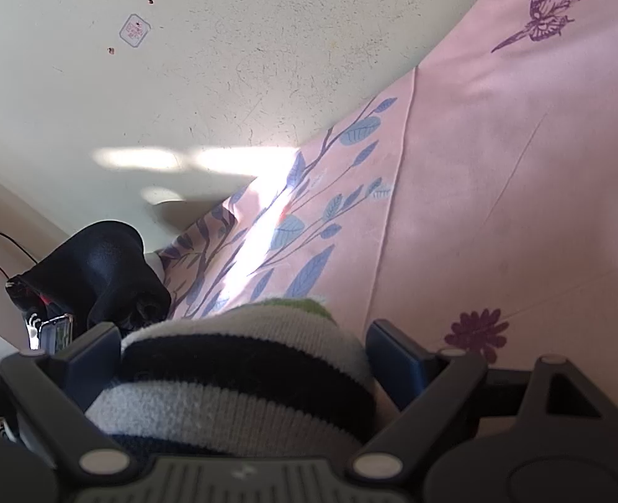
Question: What's the distance to the purple butterfly seen at column 541, row 15 from the camera position (inches)? A rough figure will do. Use a full sentence.
Answer: The purple butterfly seen at column 541, row 15 sits 9 inches from the camera.

Question: What's the z-distance of the surface at column 417, row 285 from the camera (inches)? A rough figure will do. Use a full sentence.
Answer: Looking through the camera, the surface at column 417, row 285 is about 7 inches away.

Question: Which one's further back, the surface at column 486, row 174 or the surface at column 471, row 340? Use a full sentence.
Answer: Of the two, the surface at column 486, row 174 and the surface at column 471, row 340, the farther is the surface at column 486, row 174.

Question: depth of the small flower seen at column 478, row 326
Measure in inches. A rough figure will do. Use a full sentence.
Answer: The picture puts the small flower seen at column 478, row 326 at a depth of 6 inches.

Question: Tell me the distance from the viewpoint to the surface at column 510, row 282. Measure in inches. A rough figure will do. Use a full sentence.
Answer: The distance between the lens and the surface at column 510, row 282 is 6 inches.

Question: Tell me the distance from the viewpoint to the surface at column 468, row 232. Measure in inches. A rough figure will do. Use a full sentence.
Answer: The camera sees the surface at column 468, row 232 at a depth of 7 inches.

Question: How far would I have to move to get from the small flower seen at column 478, row 326 to the purple butterfly seen at column 541, row 15 in a straight line (inches)? A rough figure will do. Use a full sentence.
Answer: The small flower seen at column 478, row 326 and the purple butterfly seen at column 541, row 15 sit about 7 inches from each other.

Question: Please give distance of the surface at column 223, row 16 from the surface at column 510, row 282. Measure in inches. A rough figure will do. Use a full sentence.
Answer: The segment joining the surface at column 223, row 16 and the surface at column 510, row 282 has a length of 13 inches.

